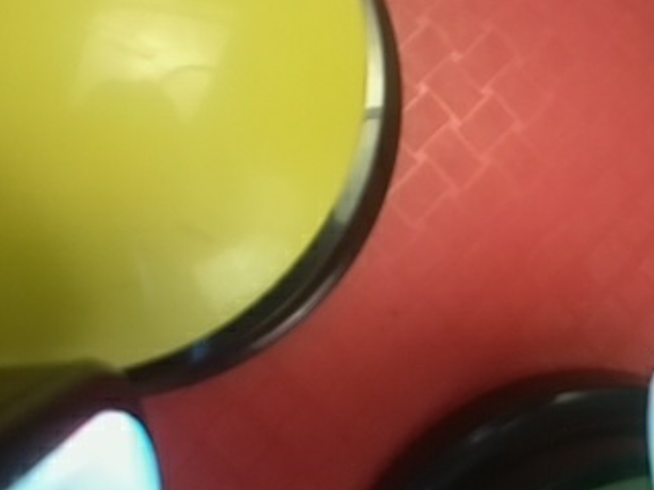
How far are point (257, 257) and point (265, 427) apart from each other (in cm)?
4.1

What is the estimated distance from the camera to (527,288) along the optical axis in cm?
11.2

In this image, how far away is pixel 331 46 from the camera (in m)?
0.077

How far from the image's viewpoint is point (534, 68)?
11.0 centimetres

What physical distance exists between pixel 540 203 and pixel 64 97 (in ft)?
0.247

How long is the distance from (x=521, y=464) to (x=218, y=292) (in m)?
0.053

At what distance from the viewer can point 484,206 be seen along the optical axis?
0.363ft

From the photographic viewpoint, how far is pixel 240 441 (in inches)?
4.24

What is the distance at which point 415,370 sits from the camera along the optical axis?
0.362ft

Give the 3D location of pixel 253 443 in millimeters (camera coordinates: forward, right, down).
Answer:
(108, -11, 30)

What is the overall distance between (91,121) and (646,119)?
9.2cm

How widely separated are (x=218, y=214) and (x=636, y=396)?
72 mm

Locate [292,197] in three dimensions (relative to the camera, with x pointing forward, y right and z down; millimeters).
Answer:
(77, -4, -5)

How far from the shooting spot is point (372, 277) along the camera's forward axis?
0.357 ft

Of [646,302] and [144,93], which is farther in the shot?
[646,302]

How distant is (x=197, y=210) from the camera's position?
2.96 inches

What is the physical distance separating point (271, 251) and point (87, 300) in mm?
20

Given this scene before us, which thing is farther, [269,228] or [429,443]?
[429,443]

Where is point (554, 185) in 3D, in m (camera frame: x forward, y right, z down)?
(0.112, 0.039, -0.010)

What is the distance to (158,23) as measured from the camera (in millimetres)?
73

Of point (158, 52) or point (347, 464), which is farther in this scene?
point (347, 464)
